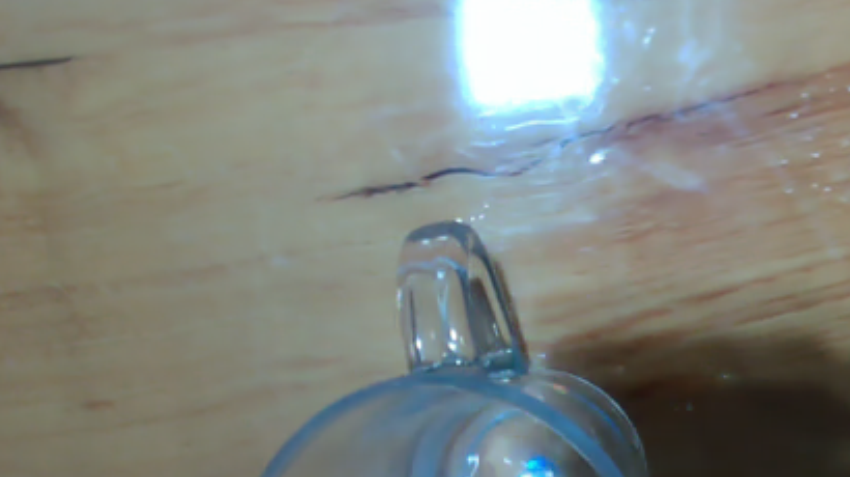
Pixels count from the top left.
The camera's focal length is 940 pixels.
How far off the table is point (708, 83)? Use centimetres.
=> 0.0
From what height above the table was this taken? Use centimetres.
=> 33.7
